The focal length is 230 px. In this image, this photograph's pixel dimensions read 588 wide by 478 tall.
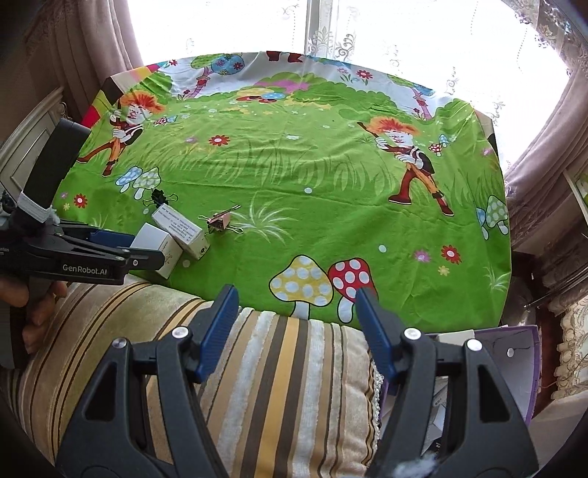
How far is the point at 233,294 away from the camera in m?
0.109

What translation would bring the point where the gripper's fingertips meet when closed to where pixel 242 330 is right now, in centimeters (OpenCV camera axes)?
(-4.2, 3.9, 2.4)

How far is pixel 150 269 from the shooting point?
168mm

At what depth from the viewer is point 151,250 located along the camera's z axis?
17.1 centimetres

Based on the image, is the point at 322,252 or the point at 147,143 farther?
the point at 147,143

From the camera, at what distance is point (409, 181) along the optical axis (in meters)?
0.319

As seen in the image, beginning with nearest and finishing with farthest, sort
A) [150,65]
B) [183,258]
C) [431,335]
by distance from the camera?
[431,335], [183,258], [150,65]

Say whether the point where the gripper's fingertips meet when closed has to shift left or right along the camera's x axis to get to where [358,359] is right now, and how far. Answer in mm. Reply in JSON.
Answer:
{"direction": "right", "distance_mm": 49}

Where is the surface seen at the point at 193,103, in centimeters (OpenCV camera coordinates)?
(-25.1, -29.9, 44.0)

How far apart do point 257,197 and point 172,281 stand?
0.482ft

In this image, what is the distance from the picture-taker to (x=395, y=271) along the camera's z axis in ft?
0.782

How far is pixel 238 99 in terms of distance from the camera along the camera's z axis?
44.4cm

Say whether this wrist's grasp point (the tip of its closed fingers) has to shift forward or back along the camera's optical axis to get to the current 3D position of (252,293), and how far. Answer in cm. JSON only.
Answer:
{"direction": "forward", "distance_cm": 9.0}

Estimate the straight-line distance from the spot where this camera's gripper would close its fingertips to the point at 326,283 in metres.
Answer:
0.106

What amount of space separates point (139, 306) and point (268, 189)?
0.685 feet

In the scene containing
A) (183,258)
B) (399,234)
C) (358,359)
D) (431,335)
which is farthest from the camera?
(399,234)

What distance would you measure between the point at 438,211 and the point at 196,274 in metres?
0.335

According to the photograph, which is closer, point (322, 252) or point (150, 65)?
point (322, 252)

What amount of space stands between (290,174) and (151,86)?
19.31 inches

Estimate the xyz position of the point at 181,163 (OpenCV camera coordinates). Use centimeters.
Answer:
(-18.6, -10.4, 31.8)

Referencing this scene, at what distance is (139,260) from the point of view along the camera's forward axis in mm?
152

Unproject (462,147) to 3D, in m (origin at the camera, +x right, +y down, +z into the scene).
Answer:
(0.319, -0.158, 0.333)

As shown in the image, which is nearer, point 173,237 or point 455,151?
point 173,237

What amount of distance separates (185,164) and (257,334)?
0.931ft

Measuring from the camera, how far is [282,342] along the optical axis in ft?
0.495

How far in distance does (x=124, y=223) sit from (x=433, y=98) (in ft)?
2.360

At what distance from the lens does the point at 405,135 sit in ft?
1.300
